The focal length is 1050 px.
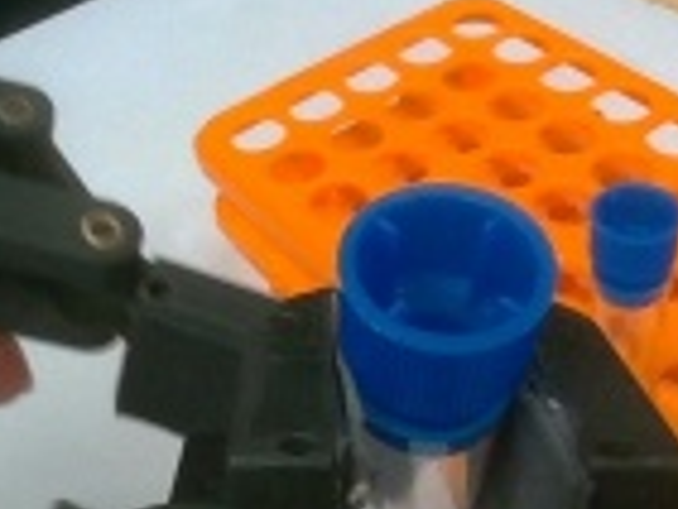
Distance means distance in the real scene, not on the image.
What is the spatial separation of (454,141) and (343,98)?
41 mm

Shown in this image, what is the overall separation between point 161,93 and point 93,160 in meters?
0.049

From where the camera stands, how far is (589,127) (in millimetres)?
315

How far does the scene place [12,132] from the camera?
141mm

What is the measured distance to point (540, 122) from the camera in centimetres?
32.0

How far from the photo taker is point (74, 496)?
29.5 centimetres

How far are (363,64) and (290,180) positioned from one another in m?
0.055

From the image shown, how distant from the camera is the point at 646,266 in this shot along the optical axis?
18.5 centimetres

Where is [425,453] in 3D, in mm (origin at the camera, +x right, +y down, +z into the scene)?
(6, 14, 74)

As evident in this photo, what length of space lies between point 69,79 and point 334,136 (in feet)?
0.607

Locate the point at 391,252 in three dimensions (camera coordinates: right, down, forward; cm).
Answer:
(0.4, 0.0, 7.3)

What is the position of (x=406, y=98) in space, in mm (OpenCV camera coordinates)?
(21, -50, 342)

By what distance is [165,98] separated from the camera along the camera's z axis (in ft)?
1.456

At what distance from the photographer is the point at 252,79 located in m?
0.447

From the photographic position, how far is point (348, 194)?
12.21 inches

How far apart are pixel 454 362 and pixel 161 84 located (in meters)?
0.404

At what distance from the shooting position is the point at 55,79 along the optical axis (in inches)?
18.42
